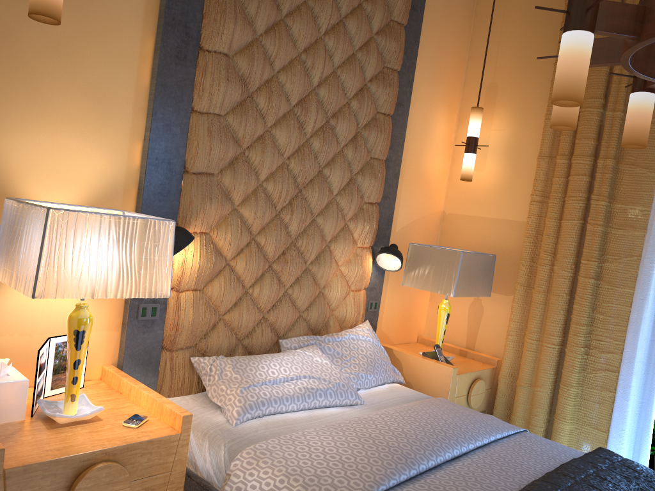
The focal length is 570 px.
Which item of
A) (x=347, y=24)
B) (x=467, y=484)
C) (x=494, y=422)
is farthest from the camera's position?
(x=347, y=24)

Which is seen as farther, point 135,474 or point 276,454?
point 276,454

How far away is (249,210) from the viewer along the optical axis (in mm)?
3000

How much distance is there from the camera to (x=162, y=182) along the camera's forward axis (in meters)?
2.65

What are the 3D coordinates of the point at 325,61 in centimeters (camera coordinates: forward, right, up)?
(322, -1, 111)

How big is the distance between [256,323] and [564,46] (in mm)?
2138

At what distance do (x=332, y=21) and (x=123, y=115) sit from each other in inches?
54.1

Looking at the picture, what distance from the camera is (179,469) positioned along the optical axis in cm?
218

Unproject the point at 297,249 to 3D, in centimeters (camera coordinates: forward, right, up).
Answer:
(331, -18, 5)

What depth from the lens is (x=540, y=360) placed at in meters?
3.70

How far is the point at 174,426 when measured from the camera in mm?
2194

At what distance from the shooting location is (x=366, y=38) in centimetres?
345

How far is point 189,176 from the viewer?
2.73 m

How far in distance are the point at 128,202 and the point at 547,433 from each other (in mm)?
2972

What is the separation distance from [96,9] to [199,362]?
1671 mm

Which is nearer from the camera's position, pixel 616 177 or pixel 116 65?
pixel 116 65

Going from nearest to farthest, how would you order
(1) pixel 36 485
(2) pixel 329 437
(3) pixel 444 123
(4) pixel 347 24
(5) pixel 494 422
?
(1) pixel 36 485 < (2) pixel 329 437 < (5) pixel 494 422 < (4) pixel 347 24 < (3) pixel 444 123

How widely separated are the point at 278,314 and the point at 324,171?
2.94 feet

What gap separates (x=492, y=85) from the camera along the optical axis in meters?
4.27

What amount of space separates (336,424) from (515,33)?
125 inches

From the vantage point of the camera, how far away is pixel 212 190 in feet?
9.21

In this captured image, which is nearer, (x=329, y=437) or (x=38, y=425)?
(x=38, y=425)

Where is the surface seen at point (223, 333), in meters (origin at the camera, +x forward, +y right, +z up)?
(3.00, -0.55, -0.40)
